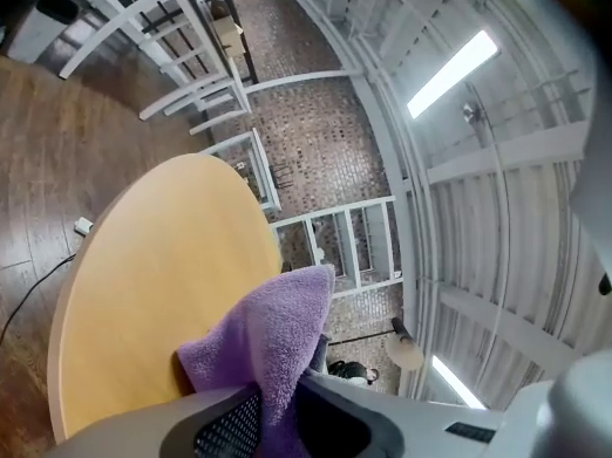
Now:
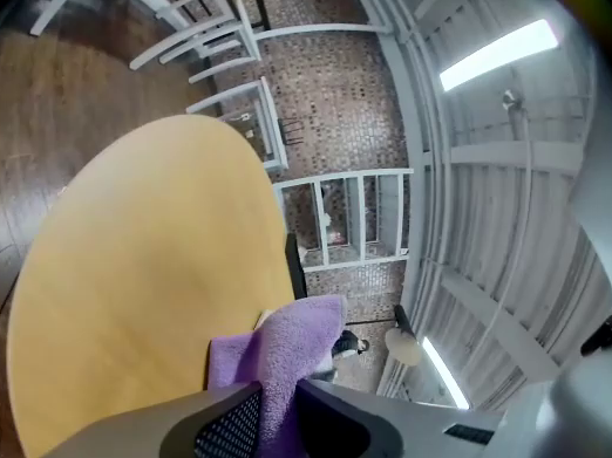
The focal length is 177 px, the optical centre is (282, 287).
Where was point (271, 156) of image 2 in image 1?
[265, 199]
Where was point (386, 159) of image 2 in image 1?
[369, 192]
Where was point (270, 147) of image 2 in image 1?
[263, 191]
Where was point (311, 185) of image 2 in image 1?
[303, 223]
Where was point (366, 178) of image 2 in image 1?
[353, 211]
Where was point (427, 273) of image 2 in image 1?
[424, 293]
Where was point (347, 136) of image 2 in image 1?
[332, 175]
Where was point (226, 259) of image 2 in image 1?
[229, 257]
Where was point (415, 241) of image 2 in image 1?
[408, 264]
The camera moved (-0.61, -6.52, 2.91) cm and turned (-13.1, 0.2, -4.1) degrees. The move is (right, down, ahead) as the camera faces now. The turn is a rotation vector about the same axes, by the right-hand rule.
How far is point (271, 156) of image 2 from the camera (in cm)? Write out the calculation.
In image 1: (265, 199)
Lens distortion: too large to triangulate
Estimated depth ~ 133.9 cm
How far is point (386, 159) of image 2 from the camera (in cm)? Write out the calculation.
In image 1: (369, 192)
Lens distortion: too large to triangulate
Estimated depth ~ 179.0 cm
